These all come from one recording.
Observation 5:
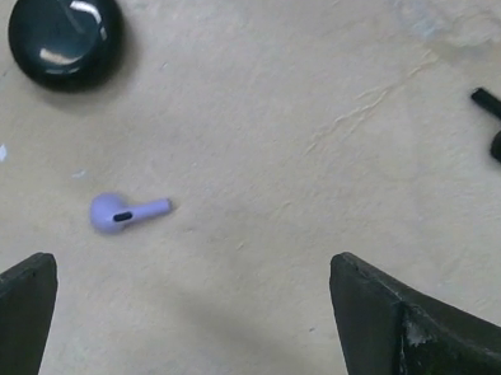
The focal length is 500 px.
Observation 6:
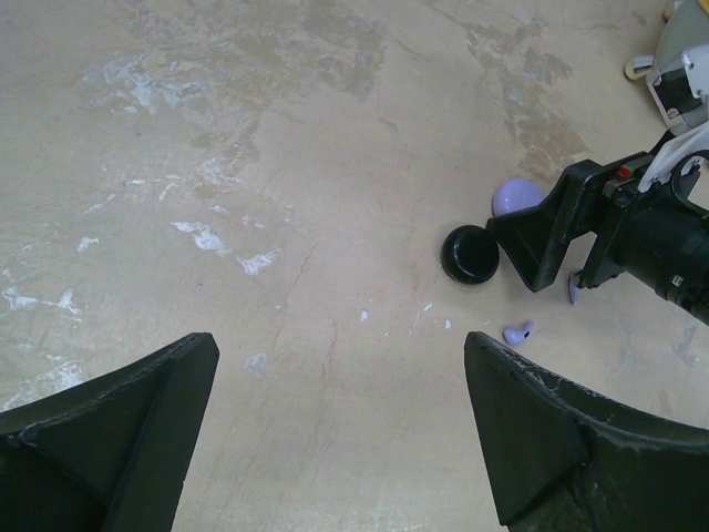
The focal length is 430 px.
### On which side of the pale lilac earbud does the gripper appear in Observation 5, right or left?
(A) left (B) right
B

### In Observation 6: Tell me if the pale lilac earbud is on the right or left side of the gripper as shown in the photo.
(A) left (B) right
B

